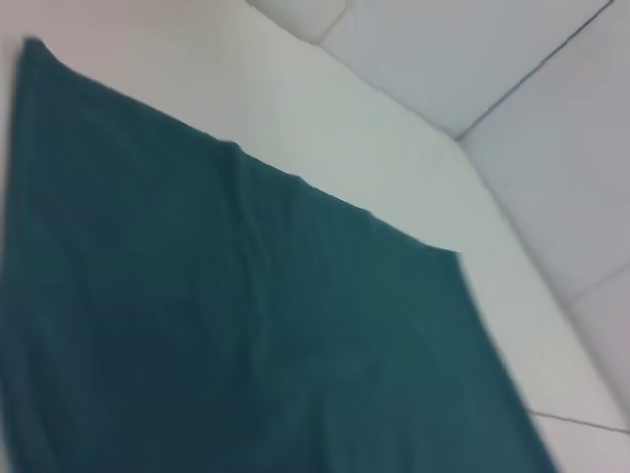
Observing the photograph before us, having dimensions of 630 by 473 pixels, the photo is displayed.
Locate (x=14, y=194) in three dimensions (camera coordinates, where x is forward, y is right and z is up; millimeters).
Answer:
(352, -171, 27)

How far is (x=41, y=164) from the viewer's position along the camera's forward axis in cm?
37.7

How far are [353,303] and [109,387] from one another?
25.7 cm

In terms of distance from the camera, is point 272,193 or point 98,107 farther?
point 272,193

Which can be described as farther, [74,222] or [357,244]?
[357,244]

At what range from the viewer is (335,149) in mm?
720

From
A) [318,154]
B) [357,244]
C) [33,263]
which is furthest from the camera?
[318,154]

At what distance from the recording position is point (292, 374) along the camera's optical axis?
16.24 inches

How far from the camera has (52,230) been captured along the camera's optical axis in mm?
350

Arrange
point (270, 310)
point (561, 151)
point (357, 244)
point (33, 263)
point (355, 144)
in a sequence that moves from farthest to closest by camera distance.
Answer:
point (561, 151), point (355, 144), point (357, 244), point (270, 310), point (33, 263)

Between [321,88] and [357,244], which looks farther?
[321,88]

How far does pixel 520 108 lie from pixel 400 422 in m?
0.761

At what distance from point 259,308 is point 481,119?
2.680 feet

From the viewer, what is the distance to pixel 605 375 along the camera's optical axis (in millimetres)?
859

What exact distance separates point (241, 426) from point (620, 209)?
0.749 meters

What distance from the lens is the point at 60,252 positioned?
0.344 m

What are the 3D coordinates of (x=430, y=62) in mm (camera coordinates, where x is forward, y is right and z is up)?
(983, 199, 290)

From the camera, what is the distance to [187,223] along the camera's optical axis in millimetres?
441

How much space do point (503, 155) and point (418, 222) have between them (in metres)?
0.390

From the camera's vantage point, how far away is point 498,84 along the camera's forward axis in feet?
3.463

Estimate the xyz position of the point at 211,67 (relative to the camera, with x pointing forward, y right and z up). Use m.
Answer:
(0.627, -0.101, 0.180)

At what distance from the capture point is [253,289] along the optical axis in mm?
437

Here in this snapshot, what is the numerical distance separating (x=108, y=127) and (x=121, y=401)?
222 millimetres
